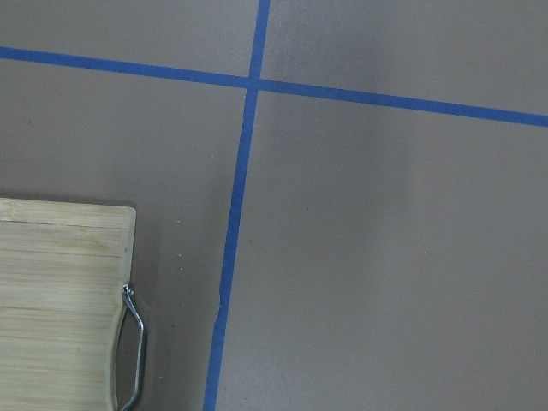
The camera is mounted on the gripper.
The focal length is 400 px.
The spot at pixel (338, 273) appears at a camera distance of 34.3 cm.
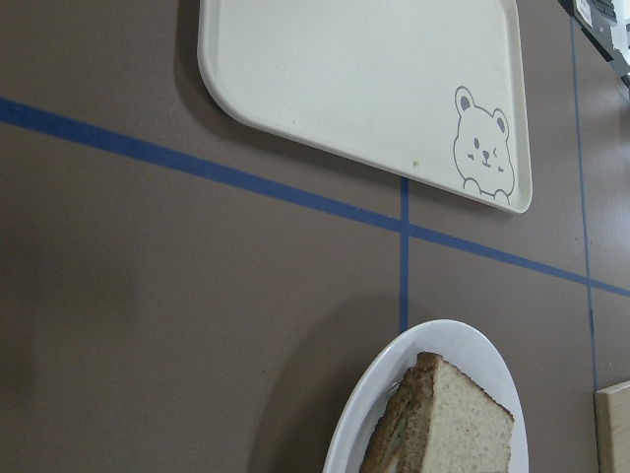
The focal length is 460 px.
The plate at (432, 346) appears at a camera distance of 29.9 cm.
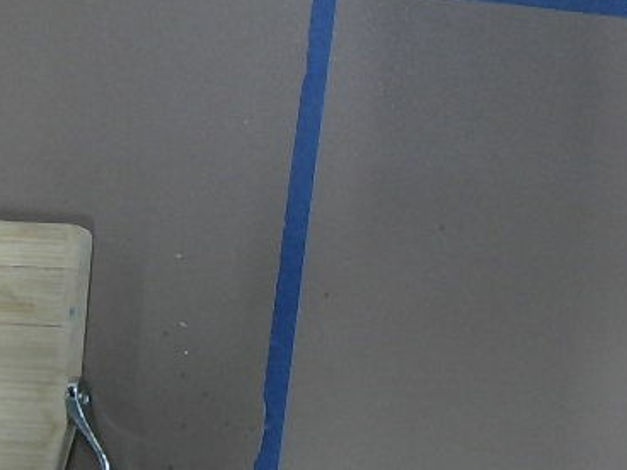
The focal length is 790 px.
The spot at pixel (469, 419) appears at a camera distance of 32.3 cm.
